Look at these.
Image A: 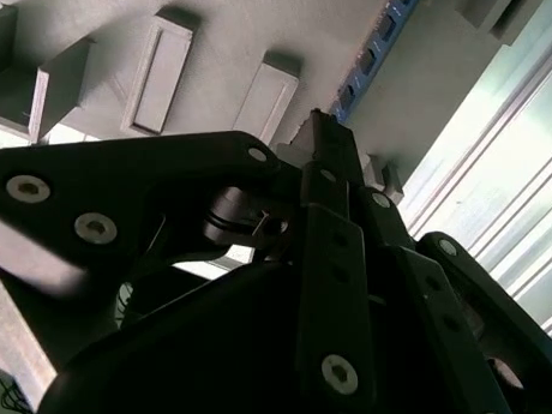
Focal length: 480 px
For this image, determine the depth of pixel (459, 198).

That's 0.247 m.

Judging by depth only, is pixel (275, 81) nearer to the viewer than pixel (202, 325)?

no

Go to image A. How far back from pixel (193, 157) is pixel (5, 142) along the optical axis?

0.144 m more distance.

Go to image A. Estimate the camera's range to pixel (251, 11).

It's about 0.191 m away.

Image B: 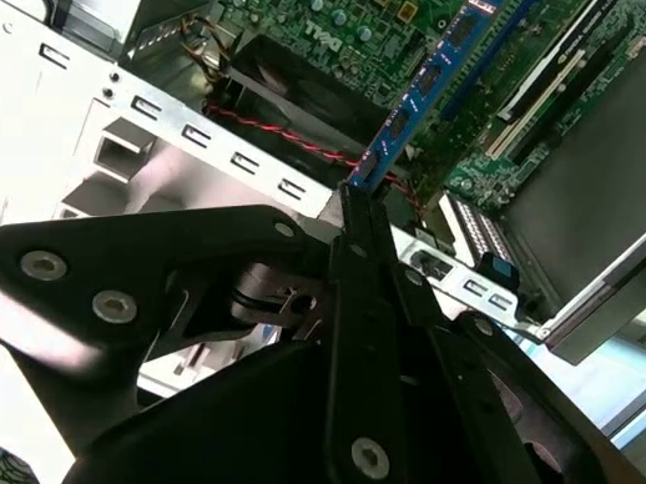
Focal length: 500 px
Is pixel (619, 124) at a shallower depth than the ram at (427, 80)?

no

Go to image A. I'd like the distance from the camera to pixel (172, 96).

Roughly 0.208 m.

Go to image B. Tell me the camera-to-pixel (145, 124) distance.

About 0.198 m.

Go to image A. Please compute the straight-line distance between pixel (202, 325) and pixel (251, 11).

0.155 m or so.

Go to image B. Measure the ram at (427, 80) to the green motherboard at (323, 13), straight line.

0.186 m or so.

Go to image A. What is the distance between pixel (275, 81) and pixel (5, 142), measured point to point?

roughly 0.149 m

